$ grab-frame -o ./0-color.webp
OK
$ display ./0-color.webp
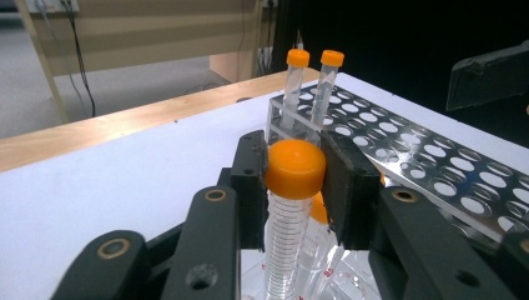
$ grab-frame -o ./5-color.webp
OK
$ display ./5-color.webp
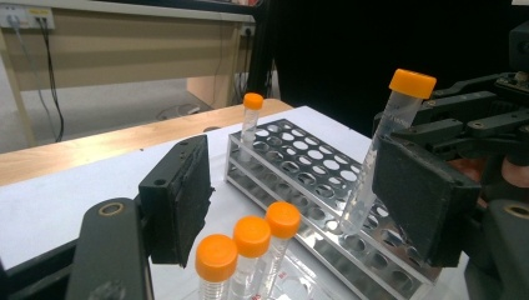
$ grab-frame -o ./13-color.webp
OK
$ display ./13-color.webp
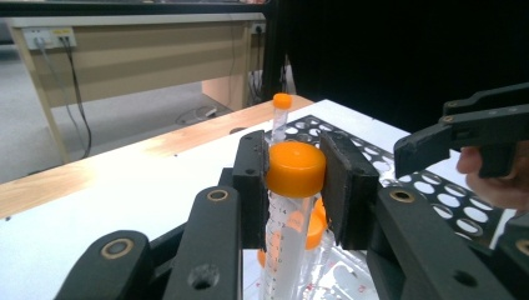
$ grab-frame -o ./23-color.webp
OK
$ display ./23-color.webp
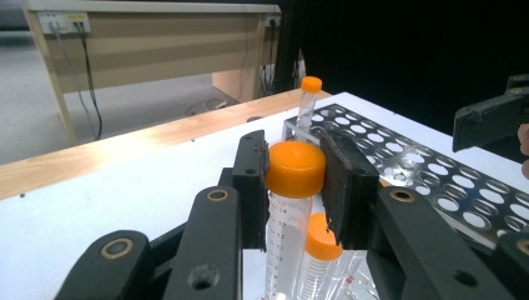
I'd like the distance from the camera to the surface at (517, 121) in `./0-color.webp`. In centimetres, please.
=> about 85.7 cm
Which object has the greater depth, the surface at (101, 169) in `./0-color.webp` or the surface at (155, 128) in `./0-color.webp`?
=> the surface at (155, 128) in `./0-color.webp`
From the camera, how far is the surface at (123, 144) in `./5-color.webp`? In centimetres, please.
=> about 43.3 cm
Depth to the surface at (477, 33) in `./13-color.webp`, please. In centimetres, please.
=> about 86.3 cm
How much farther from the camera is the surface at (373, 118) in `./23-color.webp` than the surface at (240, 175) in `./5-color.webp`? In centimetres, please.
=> 17.7 cm
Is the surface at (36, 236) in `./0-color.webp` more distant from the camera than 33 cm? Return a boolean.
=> false
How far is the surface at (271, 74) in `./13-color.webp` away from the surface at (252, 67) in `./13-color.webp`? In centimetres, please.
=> about 35.4 cm
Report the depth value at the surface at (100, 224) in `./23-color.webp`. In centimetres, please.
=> about 26.2 cm
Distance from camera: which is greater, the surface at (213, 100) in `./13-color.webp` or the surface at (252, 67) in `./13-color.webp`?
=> the surface at (213, 100) in `./13-color.webp`
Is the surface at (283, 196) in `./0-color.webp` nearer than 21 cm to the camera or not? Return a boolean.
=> true
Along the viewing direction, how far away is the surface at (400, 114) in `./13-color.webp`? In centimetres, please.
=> about 113.3 cm
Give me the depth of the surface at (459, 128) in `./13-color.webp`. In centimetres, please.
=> about 15.7 cm
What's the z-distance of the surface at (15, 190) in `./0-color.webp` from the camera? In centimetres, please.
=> about 25.3 cm
